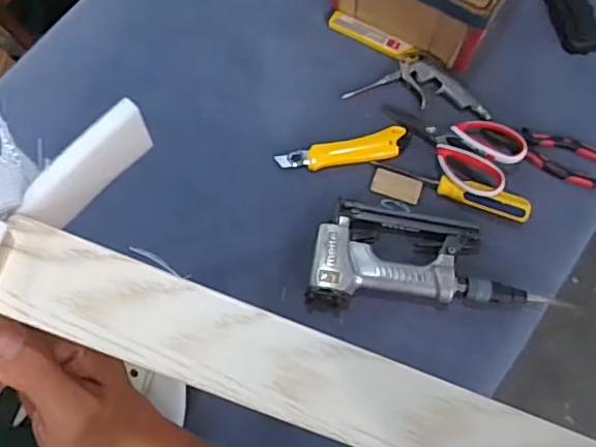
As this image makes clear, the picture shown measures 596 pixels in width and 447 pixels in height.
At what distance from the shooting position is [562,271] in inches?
29.90

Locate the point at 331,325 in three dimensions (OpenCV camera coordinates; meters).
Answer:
(0.042, 0.127, 0.718)

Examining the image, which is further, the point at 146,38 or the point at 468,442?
the point at 146,38

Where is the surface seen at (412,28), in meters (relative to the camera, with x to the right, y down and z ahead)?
(0.163, -0.279, 0.825)

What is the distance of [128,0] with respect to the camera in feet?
2.751

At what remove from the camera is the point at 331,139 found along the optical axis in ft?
2.584

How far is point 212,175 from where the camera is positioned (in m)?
0.792

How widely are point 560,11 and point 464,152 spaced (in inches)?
11.73

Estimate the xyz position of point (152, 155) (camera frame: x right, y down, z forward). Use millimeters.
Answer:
(-202, -94, 804)

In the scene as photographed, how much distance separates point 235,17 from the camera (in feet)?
2.693

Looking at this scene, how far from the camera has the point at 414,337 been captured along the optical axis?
2.337 feet

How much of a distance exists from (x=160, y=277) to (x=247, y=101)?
59.0cm

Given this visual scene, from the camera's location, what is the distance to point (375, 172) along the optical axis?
766 mm

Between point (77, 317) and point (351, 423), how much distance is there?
121 mm

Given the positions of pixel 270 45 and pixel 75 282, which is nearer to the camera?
pixel 75 282

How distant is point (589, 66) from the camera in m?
1.025

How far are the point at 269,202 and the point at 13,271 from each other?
0.529m

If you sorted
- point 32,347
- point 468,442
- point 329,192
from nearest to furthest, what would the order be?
point 468,442 → point 32,347 → point 329,192

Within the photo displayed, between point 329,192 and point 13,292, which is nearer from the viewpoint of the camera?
point 13,292

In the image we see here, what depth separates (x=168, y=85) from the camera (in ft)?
2.669

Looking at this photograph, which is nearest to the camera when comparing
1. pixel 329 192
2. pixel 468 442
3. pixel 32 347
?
pixel 468 442

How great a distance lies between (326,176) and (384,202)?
3.26 inches

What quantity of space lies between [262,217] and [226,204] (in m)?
0.055
